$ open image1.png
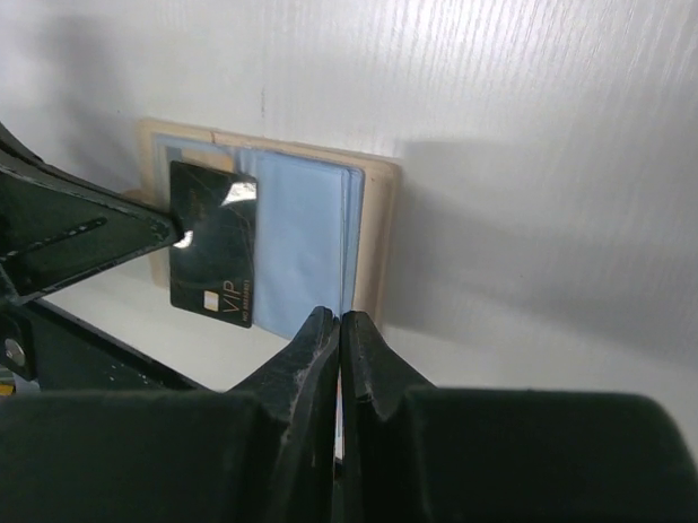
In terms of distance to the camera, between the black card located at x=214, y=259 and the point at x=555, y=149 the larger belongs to the black card located at x=214, y=259.
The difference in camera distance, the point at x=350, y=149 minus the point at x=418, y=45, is 2.7 centimetres.
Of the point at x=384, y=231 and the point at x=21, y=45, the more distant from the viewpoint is the point at x=21, y=45.
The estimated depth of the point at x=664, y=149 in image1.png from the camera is 14.7 centimetres.
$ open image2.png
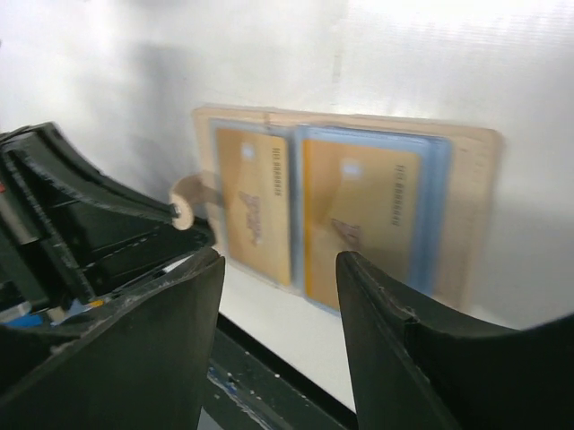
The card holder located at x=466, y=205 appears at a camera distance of 13.1 centimetres.
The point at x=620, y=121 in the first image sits 15.0 centimetres from the camera.
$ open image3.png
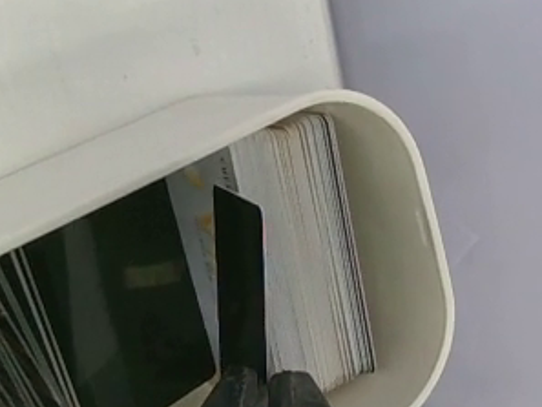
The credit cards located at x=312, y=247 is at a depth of 21.4 centimetres.
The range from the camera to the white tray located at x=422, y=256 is 21.4 centimetres.
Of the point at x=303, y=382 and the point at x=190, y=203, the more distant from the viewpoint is the point at x=190, y=203.
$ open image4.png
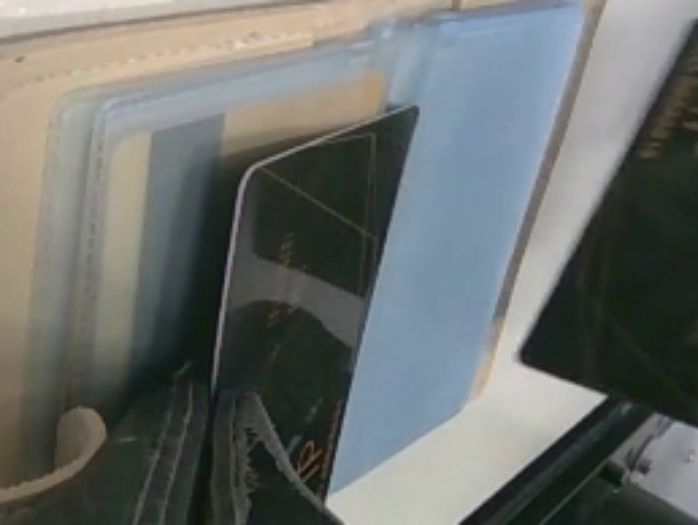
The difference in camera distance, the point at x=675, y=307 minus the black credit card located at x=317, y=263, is 8.4 centimetres.
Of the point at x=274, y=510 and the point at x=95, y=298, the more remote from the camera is the point at x=95, y=298.
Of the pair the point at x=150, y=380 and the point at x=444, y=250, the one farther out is the point at x=444, y=250.
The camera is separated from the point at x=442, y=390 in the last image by 24.1 centimetres.
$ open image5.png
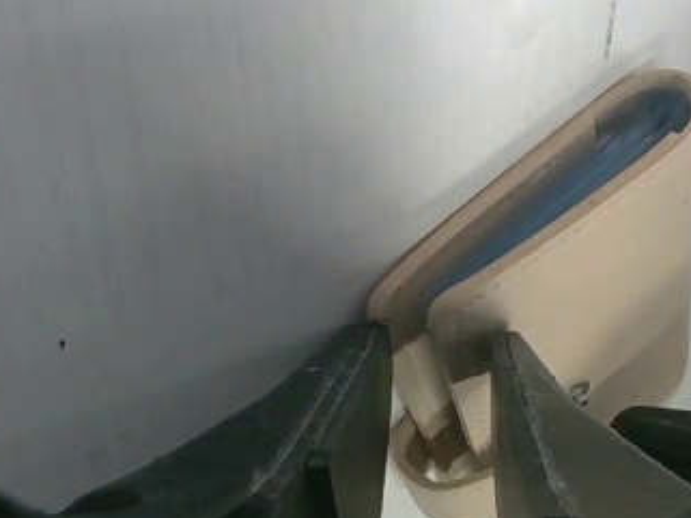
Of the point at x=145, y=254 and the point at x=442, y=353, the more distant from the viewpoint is the point at x=442, y=353.
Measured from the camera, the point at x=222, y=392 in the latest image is 13.6 centimetres away.
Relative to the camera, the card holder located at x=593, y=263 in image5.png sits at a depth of 15.4 centimetres.
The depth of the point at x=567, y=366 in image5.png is 17.0 centimetres.
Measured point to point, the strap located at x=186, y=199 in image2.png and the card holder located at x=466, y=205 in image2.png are 15.0 centimetres apart.
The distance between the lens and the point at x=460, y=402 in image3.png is 33.7 centimetres.
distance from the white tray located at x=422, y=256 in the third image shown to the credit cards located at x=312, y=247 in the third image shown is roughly 3.3 centimetres
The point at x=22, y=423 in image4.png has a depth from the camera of 12.8 centimetres.
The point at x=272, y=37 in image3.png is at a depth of 26.2 centimetres.
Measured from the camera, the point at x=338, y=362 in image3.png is 22.4 centimetres away.
